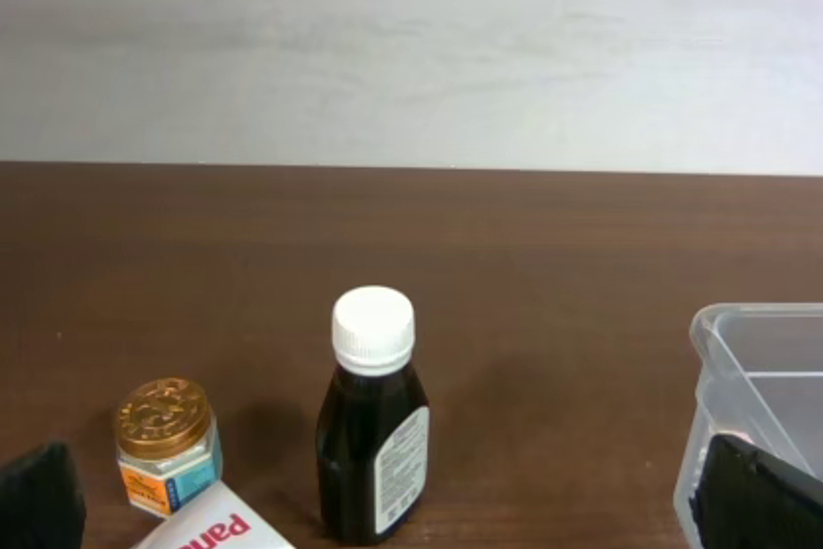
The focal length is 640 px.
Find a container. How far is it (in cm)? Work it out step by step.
Pixel: (164, 416)
Endpoints: (119, 454), (217, 440)
Size in the image = √((217 − 119)² + (454 − 440)²) = 99 px
Physical size ≈ 3.9 cm
Distance = focal length × physical size ÷ size in the image = 640 × 3.9 ÷ 99 = 25.2 cm
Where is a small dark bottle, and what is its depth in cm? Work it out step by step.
Pixel: (375, 414)
Endpoints: (319, 416), (428, 416)
Size in the image = 428 − 319 = 109 px
Physical size ≈ 4.4 cm
Distance = focal length × physical size ÷ size in the image = 640 × 4.4 ÷ 109 = 25.8 cm
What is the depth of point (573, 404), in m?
0.346
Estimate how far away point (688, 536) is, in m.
0.276
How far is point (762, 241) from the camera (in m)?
0.507
